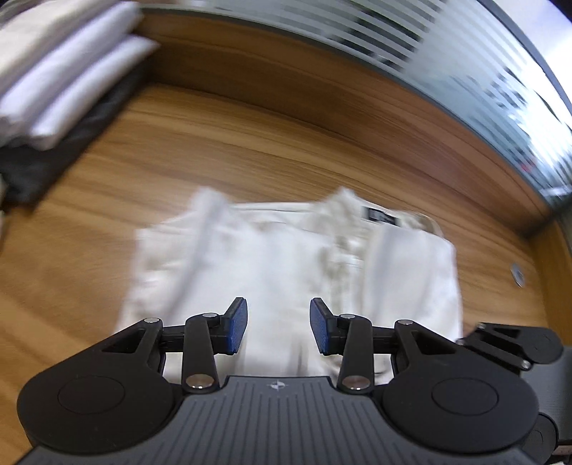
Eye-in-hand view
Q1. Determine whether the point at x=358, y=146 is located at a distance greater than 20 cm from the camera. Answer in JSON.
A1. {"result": true}

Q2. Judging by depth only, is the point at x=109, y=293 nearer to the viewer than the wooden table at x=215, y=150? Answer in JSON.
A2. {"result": true}

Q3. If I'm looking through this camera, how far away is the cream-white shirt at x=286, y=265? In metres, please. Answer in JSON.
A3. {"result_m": 0.239}

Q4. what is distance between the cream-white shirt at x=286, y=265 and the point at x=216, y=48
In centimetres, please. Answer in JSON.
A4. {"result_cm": 35.8}

